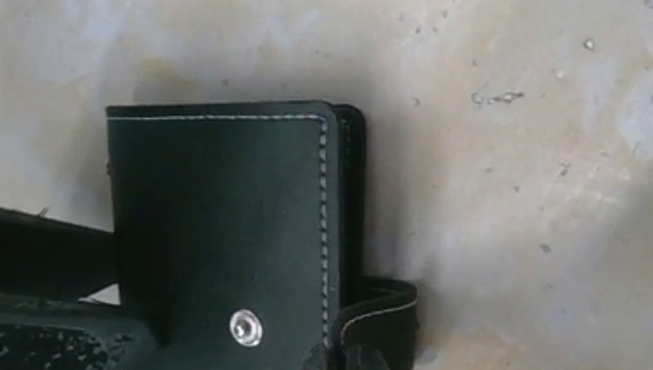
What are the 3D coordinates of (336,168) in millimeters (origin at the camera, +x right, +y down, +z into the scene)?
(2, -3, 160)

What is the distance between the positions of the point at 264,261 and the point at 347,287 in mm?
21

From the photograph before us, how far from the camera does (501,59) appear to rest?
0.531 feet

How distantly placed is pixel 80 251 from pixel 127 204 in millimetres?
22

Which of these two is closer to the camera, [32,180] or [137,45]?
[137,45]

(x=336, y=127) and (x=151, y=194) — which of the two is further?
(x=151, y=194)

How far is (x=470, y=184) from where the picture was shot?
0.553 ft

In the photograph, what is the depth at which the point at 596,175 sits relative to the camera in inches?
6.04

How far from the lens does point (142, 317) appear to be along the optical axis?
189mm

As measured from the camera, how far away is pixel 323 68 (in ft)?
0.609

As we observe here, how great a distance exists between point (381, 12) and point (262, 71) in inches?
1.43

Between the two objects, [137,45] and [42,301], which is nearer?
[42,301]

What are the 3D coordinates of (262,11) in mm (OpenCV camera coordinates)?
(-16, -43, 193)

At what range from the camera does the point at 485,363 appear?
0.170 m

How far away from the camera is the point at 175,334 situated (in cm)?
19.3

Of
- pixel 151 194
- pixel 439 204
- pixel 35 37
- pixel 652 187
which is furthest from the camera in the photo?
pixel 35 37

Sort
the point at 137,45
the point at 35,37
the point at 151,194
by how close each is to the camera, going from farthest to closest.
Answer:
the point at 35,37 → the point at 137,45 → the point at 151,194

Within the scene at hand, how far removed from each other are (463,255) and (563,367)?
0.111 ft

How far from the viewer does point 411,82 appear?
0.174 meters

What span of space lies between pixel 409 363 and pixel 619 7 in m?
0.090

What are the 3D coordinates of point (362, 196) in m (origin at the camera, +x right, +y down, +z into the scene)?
(0.009, 0.003, 0.179)

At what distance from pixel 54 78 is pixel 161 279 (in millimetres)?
80

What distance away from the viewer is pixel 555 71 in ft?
0.513
